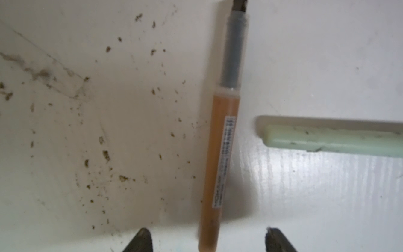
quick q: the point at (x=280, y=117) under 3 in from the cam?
No

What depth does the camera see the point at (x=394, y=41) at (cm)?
8.5

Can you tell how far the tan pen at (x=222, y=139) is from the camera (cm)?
8.9

